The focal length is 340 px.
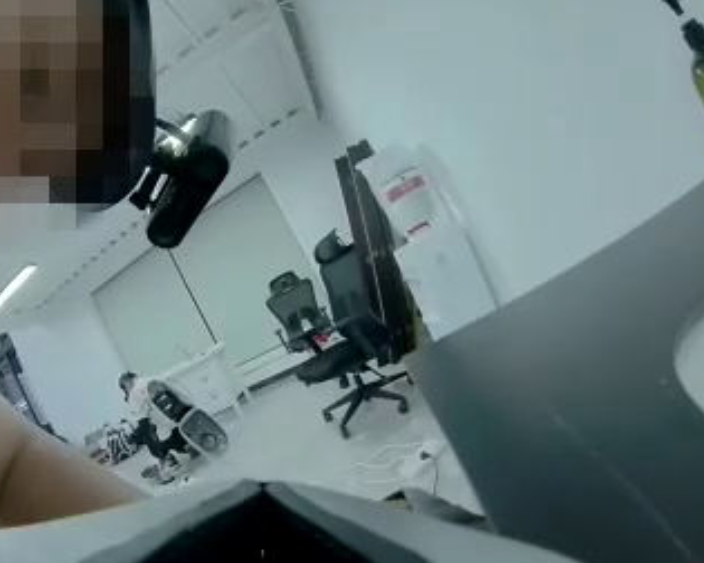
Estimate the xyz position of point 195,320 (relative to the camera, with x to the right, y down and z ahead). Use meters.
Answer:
(-2.023, 0.497, 4.048)

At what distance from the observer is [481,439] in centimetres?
16.4

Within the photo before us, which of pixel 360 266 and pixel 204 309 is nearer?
pixel 360 266

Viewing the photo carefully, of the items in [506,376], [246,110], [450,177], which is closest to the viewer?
[506,376]

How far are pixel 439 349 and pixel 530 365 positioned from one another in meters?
0.101

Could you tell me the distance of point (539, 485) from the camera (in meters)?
0.117

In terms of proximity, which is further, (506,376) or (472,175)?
(472,175)

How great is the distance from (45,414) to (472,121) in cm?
615.2

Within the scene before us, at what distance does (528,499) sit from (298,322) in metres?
3.257

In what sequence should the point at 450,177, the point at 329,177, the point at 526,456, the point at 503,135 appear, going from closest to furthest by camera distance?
the point at 526,456 < the point at 503,135 < the point at 450,177 < the point at 329,177

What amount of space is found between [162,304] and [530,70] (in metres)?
4.463

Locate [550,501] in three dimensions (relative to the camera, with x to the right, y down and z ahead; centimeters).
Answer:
(7.8, 7.7, 10.7)

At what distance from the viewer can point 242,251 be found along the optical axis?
4070 mm

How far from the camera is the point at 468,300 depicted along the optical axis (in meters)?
1.586

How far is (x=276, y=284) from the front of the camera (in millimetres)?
3262

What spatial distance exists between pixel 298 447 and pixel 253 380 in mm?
2423

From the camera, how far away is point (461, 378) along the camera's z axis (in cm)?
23.5

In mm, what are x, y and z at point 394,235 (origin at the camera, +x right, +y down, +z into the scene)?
(335, -357, 2701)

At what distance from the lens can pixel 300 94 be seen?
11.208ft

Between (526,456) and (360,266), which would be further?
(360,266)

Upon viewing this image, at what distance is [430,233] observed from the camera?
5.193ft

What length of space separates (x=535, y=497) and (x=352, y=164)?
9.016ft

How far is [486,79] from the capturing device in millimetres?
846
